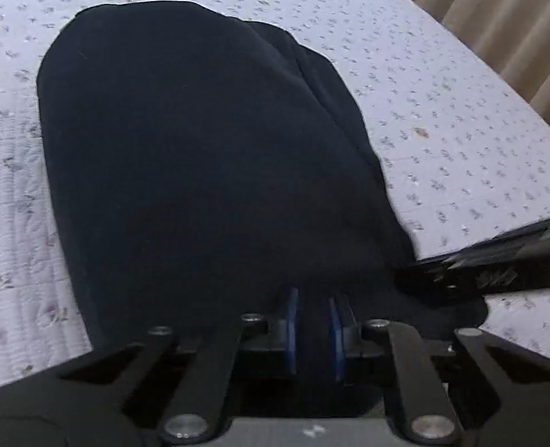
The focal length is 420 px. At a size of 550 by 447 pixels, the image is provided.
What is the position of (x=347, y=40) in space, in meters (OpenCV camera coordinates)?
(0.102, -0.264, 0.560)

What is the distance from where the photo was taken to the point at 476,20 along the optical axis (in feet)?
4.30

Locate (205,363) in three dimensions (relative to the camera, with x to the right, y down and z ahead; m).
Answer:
(-0.015, 0.029, 0.083)

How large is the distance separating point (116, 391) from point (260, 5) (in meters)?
0.59

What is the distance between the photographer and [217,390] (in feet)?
0.24

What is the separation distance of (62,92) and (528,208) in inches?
18.56

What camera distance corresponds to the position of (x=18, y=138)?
25.4cm

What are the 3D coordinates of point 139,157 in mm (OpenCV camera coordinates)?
(-64, -30, 187)

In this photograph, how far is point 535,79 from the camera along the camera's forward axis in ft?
3.82

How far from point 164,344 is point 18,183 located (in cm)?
20.7

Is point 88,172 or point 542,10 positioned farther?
point 542,10

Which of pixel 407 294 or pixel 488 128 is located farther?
pixel 488 128

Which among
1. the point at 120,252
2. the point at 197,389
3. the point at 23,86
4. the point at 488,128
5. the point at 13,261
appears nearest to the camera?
the point at 197,389

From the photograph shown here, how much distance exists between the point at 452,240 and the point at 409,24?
617 millimetres

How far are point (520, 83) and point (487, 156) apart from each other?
40.21 inches

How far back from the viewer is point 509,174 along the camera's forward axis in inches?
18.26

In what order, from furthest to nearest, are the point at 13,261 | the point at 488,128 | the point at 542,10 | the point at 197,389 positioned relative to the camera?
the point at 542,10, the point at 488,128, the point at 13,261, the point at 197,389

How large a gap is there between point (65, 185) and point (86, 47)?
9.3cm

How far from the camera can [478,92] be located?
0.62 meters

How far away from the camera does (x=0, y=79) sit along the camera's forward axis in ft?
0.92

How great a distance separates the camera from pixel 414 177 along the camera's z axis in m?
0.38

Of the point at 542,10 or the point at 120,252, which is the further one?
the point at 542,10

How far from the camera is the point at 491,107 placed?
601 millimetres
